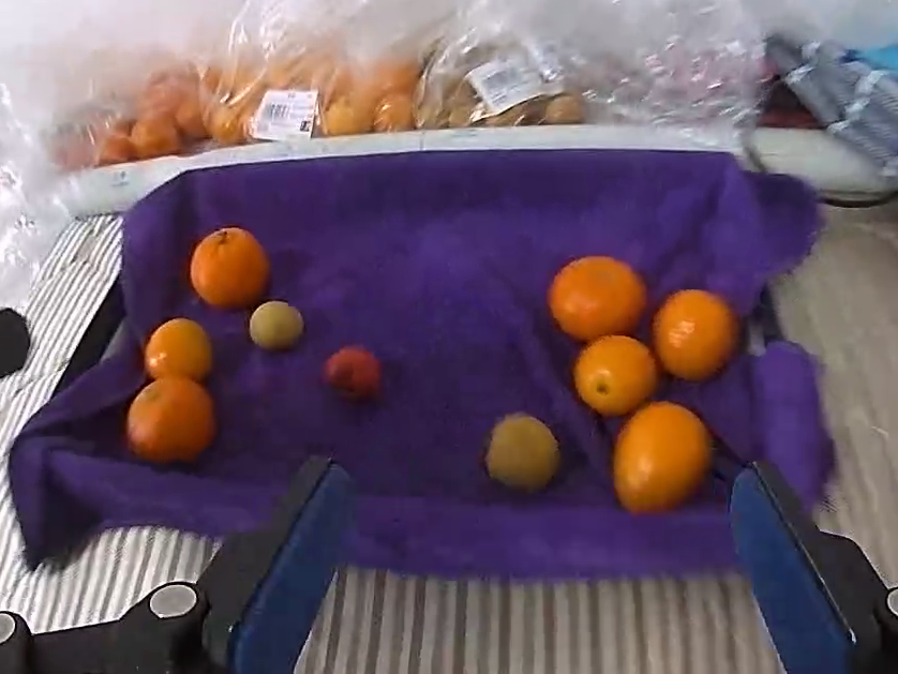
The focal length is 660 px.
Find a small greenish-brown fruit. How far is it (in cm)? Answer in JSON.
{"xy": [519, 451], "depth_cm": 23.9}
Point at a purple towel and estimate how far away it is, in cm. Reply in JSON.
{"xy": [430, 263], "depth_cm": 33.1}
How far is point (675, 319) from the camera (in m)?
0.261
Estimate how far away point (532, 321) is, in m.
0.297
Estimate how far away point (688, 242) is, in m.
0.322
